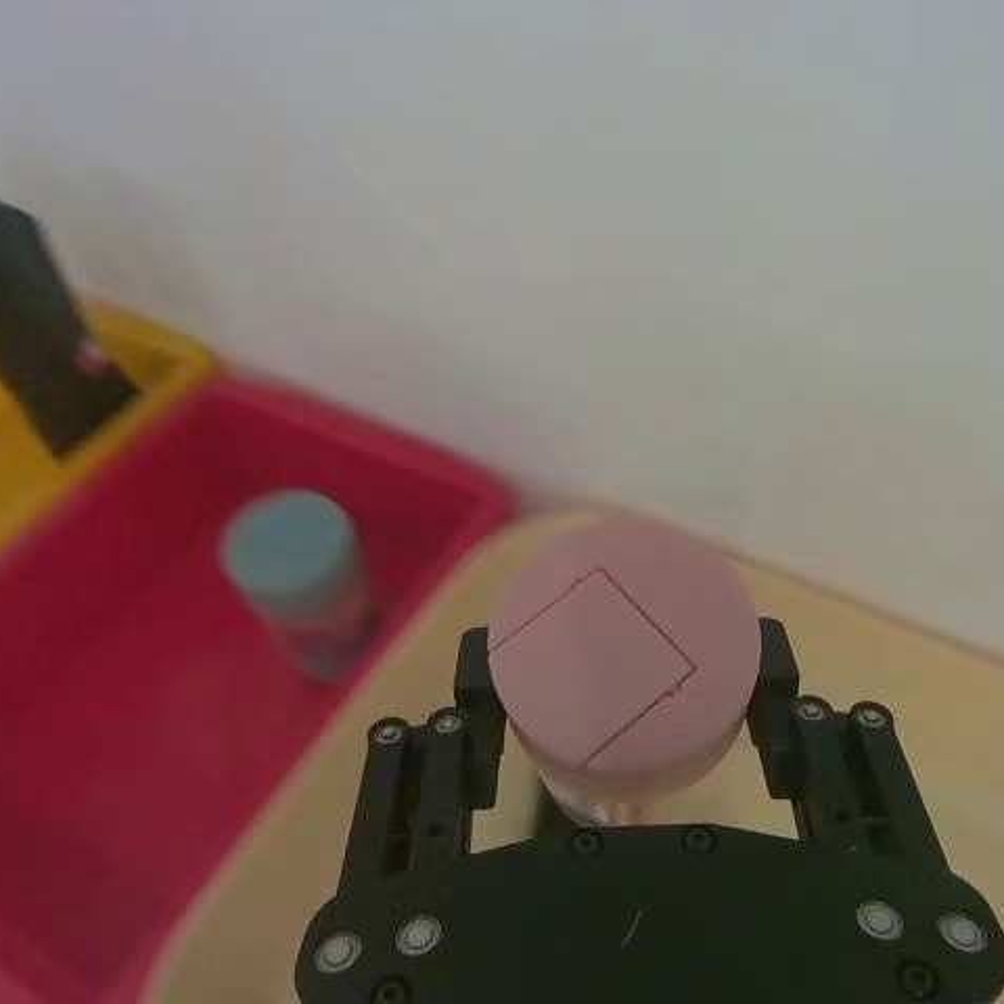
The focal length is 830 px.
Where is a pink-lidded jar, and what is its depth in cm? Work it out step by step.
Pixel: (626, 670)
Edge pixels: (575, 531), (684, 785)
Size in the image = √((684 - 575)² + (785 - 531)²) = 276 px
Physical size ≈ 5.3 cm
Depth = focal length · physical size / size in the image = 830 · 5.3 / 276 = 15.9 cm
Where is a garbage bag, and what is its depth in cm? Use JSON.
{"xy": [13, 312], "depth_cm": 34.1}
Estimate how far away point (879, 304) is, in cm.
22.6
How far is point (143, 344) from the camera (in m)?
0.423
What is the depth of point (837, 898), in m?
0.106
